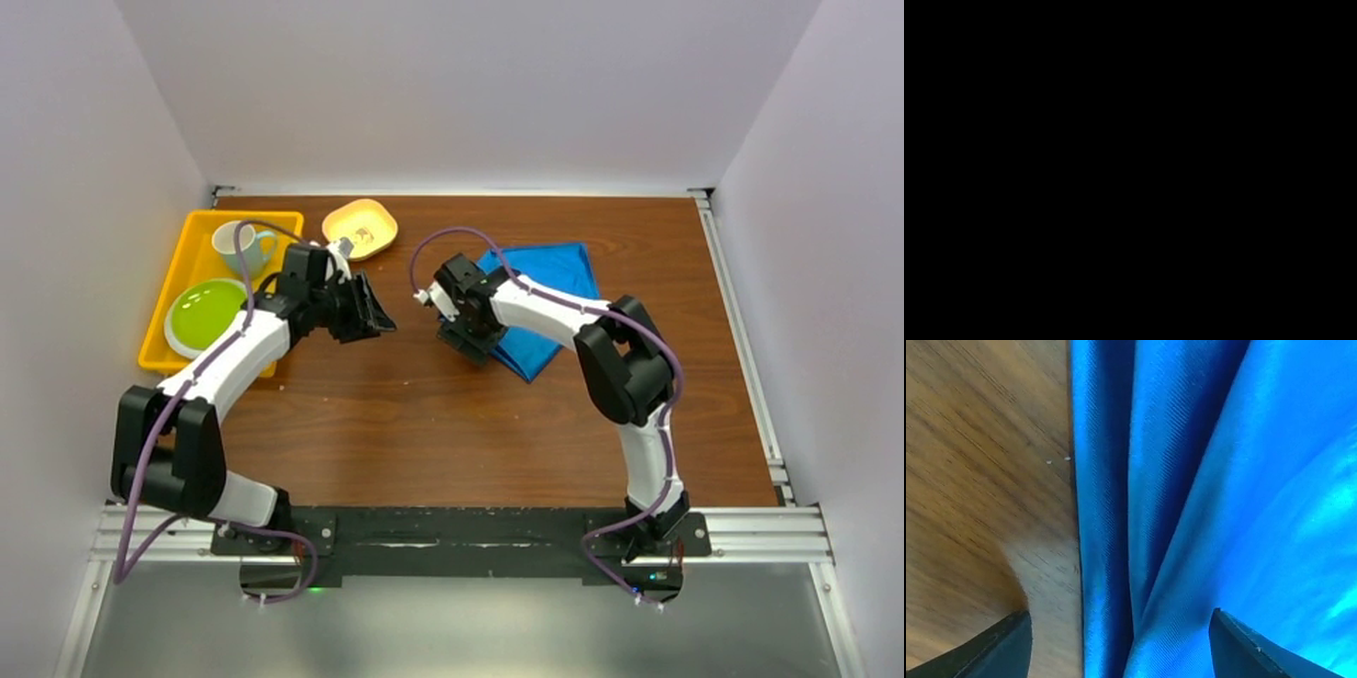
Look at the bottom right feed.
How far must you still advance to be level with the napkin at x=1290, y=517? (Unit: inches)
1.1in
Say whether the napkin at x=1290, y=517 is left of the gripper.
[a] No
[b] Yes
[a]
